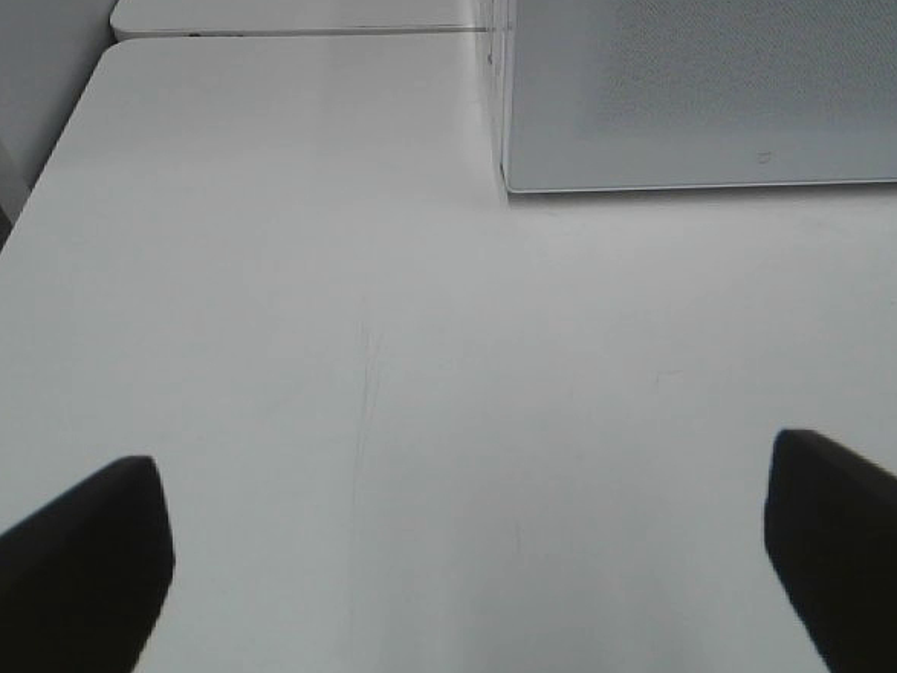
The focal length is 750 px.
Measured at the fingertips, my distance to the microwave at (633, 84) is 0.42 m.
